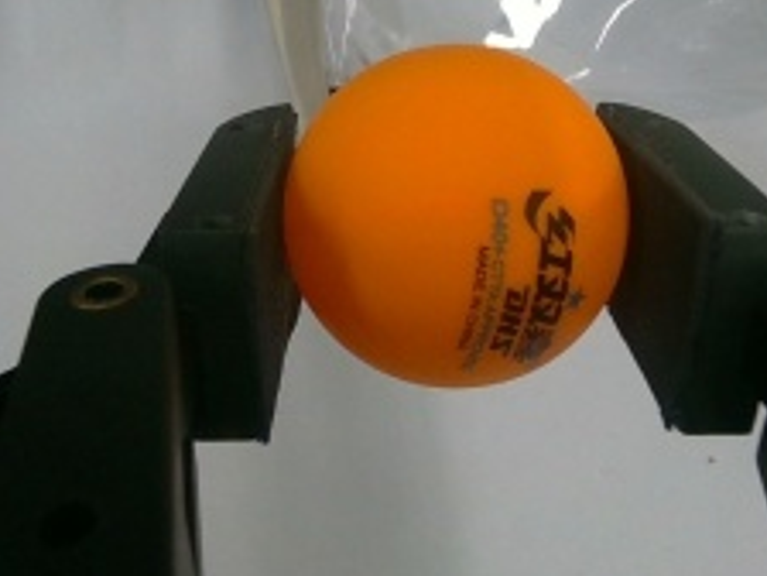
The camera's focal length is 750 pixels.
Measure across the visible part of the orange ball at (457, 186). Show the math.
Actual size: about 4.3 cm
Edge pixels: (457, 46), (457, 385)
Apparent size = 385 - 46 = 339 px
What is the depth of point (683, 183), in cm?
8.4
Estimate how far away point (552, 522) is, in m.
0.265
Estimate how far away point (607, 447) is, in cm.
26.7
